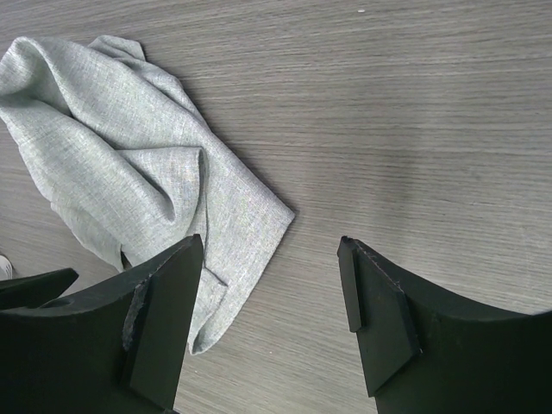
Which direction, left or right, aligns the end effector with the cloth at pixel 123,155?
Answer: Left.
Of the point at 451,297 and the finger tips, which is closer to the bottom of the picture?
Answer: The point at 451,297.
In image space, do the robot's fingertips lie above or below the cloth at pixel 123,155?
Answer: Below.
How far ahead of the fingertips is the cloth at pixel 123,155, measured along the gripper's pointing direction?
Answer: Around 12.8 centimetres.
